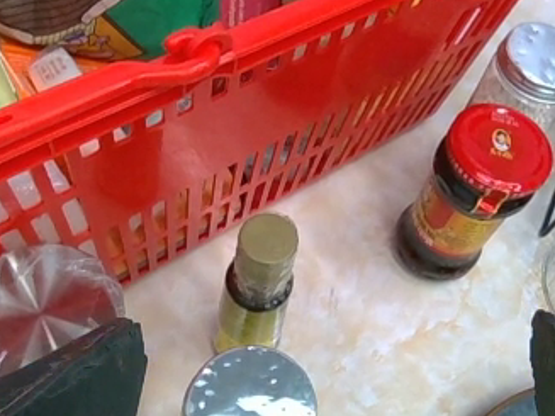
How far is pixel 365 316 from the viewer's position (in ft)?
1.54

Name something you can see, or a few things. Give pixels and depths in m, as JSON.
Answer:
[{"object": "red-lidded jar", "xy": [477, 187], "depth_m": 0.382}, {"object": "shaker", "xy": [533, 68], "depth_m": 0.406}, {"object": "small bottle", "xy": [258, 284], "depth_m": 0.332}]

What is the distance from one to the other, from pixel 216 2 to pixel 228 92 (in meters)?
0.15

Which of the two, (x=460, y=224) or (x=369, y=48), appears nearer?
(x=369, y=48)

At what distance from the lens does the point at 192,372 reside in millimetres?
435

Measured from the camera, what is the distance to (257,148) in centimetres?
39.1

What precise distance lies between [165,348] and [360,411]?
0.14 meters

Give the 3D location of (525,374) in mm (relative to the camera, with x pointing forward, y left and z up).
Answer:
(460, -179, -120)

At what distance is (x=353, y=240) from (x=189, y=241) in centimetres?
12.7

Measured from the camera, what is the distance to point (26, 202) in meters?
0.29

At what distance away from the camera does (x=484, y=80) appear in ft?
1.45

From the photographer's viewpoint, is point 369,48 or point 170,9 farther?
point 170,9

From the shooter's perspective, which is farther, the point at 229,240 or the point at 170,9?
the point at 229,240

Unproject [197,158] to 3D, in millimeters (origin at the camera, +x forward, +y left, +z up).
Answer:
(354, 41, 25)

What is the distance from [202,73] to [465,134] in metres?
0.20

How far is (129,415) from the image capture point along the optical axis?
140 mm

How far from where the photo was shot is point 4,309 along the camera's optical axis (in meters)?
0.28

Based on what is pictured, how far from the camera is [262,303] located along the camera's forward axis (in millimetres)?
348
